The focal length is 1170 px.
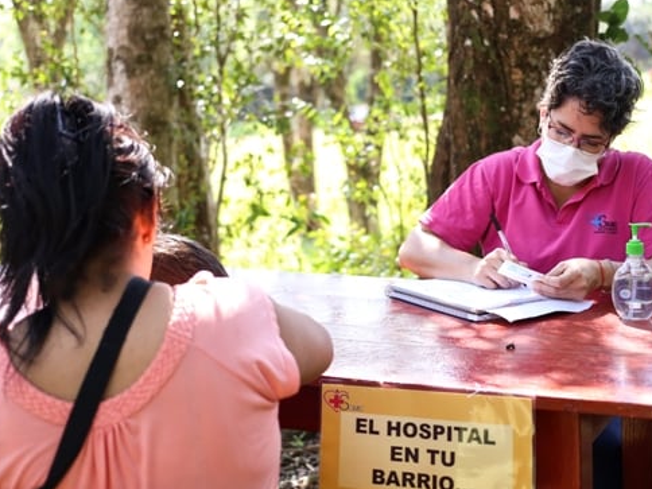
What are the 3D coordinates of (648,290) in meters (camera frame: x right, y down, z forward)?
(0.76, 0.11, 2.79)

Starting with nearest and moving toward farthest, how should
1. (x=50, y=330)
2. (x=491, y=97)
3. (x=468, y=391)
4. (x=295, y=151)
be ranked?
(x=50, y=330)
(x=468, y=391)
(x=491, y=97)
(x=295, y=151)

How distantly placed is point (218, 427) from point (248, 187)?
5.63m

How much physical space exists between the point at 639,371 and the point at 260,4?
553cm

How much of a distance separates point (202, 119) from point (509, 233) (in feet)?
11.3

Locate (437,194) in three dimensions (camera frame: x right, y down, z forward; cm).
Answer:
(42, -19, 439)

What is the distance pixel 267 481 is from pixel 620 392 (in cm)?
74

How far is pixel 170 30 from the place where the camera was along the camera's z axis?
5.80 metres

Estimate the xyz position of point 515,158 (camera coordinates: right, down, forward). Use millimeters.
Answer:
(539, -246, 3354)

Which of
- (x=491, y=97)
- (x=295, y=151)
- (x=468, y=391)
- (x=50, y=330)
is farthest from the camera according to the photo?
(x=295, y=151)

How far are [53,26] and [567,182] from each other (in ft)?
22.6

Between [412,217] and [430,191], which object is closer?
[430,191]

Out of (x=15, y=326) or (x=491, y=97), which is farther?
(x=491, y=97)

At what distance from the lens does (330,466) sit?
7.48 feet

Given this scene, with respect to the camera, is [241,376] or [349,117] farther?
[349,117]

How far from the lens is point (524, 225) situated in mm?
3272

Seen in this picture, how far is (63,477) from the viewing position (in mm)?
1600

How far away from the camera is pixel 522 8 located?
3.94 m

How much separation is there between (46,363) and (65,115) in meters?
0.36

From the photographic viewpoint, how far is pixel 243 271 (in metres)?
3.65

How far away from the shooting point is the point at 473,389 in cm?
219

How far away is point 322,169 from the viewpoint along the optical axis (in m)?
16.2

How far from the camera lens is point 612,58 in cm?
316
